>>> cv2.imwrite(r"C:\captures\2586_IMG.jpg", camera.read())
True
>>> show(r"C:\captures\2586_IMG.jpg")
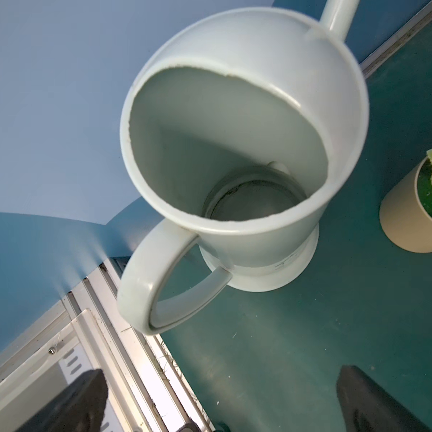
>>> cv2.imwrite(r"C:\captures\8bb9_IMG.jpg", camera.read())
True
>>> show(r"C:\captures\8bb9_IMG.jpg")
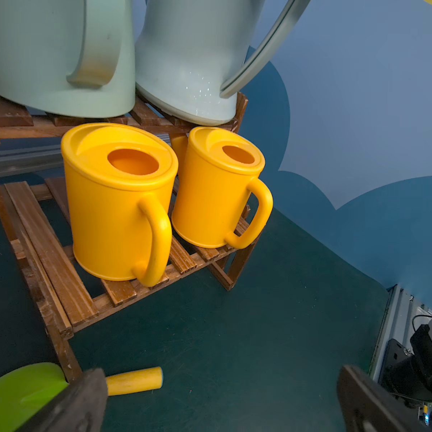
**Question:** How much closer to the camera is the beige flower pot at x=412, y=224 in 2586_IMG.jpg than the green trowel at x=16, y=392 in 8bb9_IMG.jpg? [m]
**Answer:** 0.045

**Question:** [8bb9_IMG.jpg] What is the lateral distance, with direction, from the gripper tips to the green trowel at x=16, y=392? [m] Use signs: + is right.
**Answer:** -0.230

